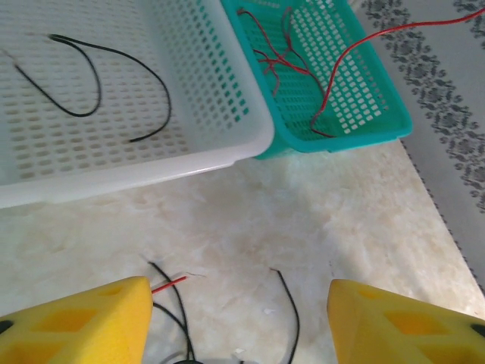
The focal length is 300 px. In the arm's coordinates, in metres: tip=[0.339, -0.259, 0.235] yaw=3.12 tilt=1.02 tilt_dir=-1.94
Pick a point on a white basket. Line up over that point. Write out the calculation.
White basket: at (189, 163)
Spot straight below the gripper: (121, 320)
Offset right in the image ≈ 0.016 m
Offset up in the image ≈ 0.110 m
Image right, in the arm's axes = (cos(yaw), sin(yaw)) = (cos(3.12), sin(3.12)) = (-1.000, 0.022)
Image up, in the arm's axes = (-sin(yaw), cos(yaw)) = (-0.022, -1.000)
Move = offset right × image right + offset up × image up = 0.016 × (-1.000, 0.022) + 0.110 × (-0.022, -1.000) = (-0.018, -0.110) m
New position = tip + move = (0.339, -0.259) + (-0.018, -0.110) = (0.321, -0.369) m
Distance to move = √((-0.018)² + (-0.110)²) = 0.111 m
Already lined up (within 0.02 m)? 0.111 ≥ 0.02, so no
